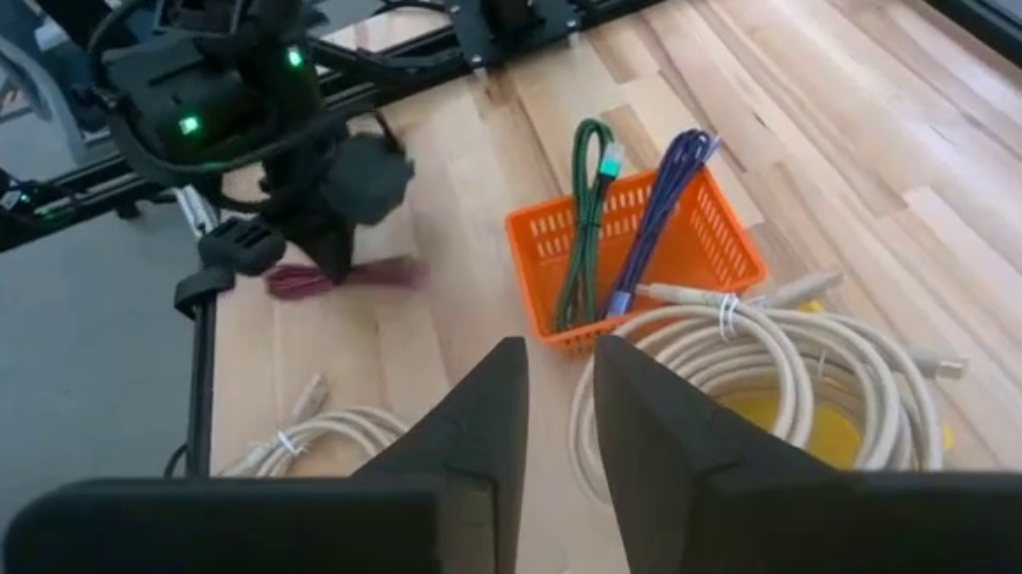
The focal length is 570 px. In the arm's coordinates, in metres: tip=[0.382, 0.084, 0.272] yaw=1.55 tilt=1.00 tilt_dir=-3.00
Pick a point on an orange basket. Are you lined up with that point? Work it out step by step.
Orange basket: at (708, 258)
Going straight down, the gripper lands at: (646, 568)
Error right in the picture: about 0.074 m
Error up in the picture: about 0.203 m
Picture right, in the arm's axes = (cos(yaw), sin(yaw)) = (cos(1.55), sin(1.55)) = (0.021, 1.000)
Picture up, in the arm's axes = (-sin(yaw), cos(yaw)) = (-1.000, 0.021)
Move = error right * picture right + error up * picture up = 0.074 * (0.021, 1.000) + 0.203 * (-1.000, 0.021) = (-0.201, 0.078) m
Target = tip + move = (0.382, 0.084) + (-0.201, 0.078) = (0.181, 0.162) m
Distance to move = sqrt((-0.201)^2 + 0.078^2) = 0.216 m
Lined up (within 0.02 m)? 0.216 >= 0.02, so no
